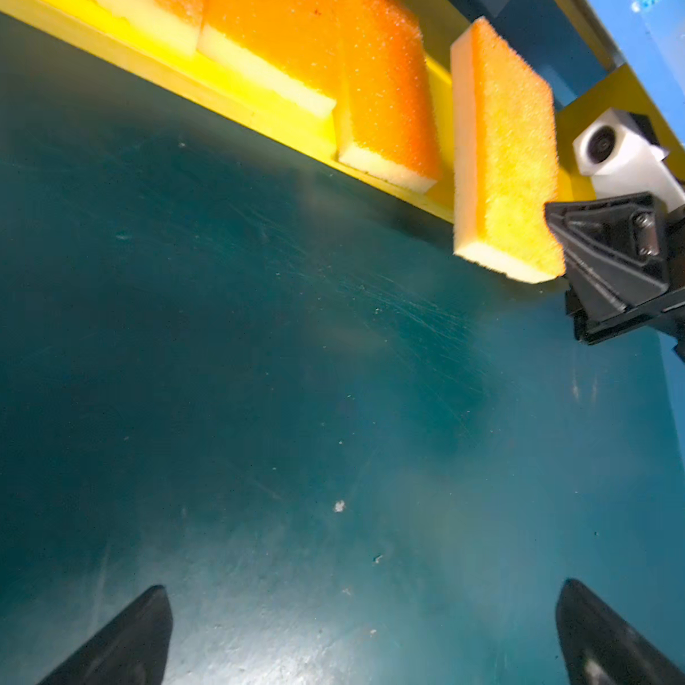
fingertips → the orange sponge @ [271, 39] (centimeters): 21.6
